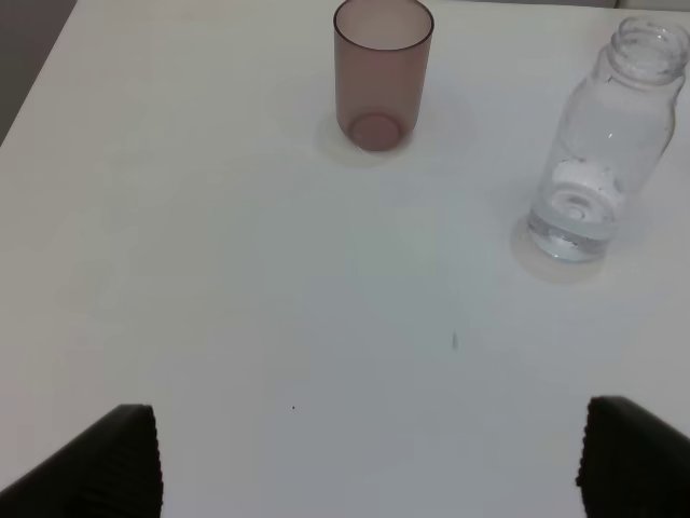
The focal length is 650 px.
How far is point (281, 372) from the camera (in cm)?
39.9
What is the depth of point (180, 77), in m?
0.574
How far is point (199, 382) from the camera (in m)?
0.394
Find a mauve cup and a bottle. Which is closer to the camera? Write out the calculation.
Mauve cup: at (380, 73), depth ≈ 46.0 cm
Bottle: at (598, 151), depth ≈ 39.4 cm
Comparison: 39.4 < 46.0
Closer: bottle
